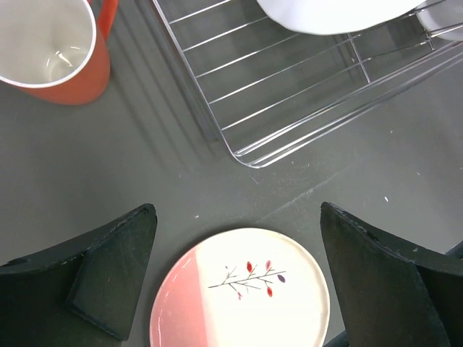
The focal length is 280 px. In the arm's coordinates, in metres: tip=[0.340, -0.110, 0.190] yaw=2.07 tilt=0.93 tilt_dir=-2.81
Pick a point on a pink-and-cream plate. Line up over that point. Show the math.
Pink-and-cream plate: pixel (247, 288)
Where the gripper would land: (204, 197)
Offset right in the picture ≈ 0.049 m
Offset up in the picture ≈ -0.104 m
Picture right, in the arm's axes = (cos(yaw), sin(yaw)) = (cos(2.07), sin(2.07)) = (-0.479, 0.878)
Picture up, in the arm's axes = (-sin(yaw), cos(yaw)) = (-0.878, -0.479)
Move = offset right * picture right + offset up * picture up = 0.049 * (-0.479, 0.878) + (-0.104) * (-0.878, -0.479) = (0.068, 0.093) m
Goal = tip + move = (0.340, -0.110) + (0.068, 0.093) = (0.408, -0.017) m
Length of the move = sqrt(0.068^2 + 0.093^2) = 0.115 m
Already lined up (within 0.02 m)? 0.115 >= 0.02, so no
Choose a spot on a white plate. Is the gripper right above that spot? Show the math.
White plate: pixel (319, 17)
Where the gripper would land: (204, 197)
Offset right in the picture ≈ 0.106 m
Offset up in the picture ≈ 0.180 m
Picture right, in the arm's axes = (cos(yaw), sin(yaw)) = (cos(2.07), sin(2.07)) = (-0.479, 0.878)
Picture up, in the arm's axes = (-sin(yaw), cos(yaw)) = (-0.878, -0.479)
Move = offset right * picture right + offset up * picture up = 0.106 * (-0.479, 0.878) + 0.180 * (-0.878, -0.479) = (-0.209, 0.007) m
Goal = tip + move = (0.340, -0.110) + (-0.209, 0.007) = (0.131, -0.103) m
Length of the move = sqrt((-0.209)^2 + 0.007^2) = 0.209 m
Lined up (within 0.02 m)? 0.209 >= 0.02, so no
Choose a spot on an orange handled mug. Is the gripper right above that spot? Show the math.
Orange handled mug: pixel (53, 50)
Where the gripper would land: (204, 197)
Offset right in the picture ≈ -0.149 m
Offset up in the picture ≈ 0.144 m
Picture right, in the arm's axes = (cos(yaw), sin(yaw)) = (cos(2.07), sin(2.07)) = (-0.479, 0.878)
Picture up, in the arm's axes = (-sin(yaw), cos(yaw)) = (-0.878, -0.479)
Move = offset right * picture right + offset up * picture up = -0.149 * (-0.479, 0.878) + 0.144 * (-0.878, -0.479) = (-0.055, -0.200) m
Goal = tip + move = (0.340, -0.110) + (-0.055, -0.200) = (0.285, -0.310) m
Length of the move = sqrt((-0.055)^2 + (-0.200)^2) = 0.207 m
Lined up (within 0.02 m)? 0.207 >= 0.02, so no
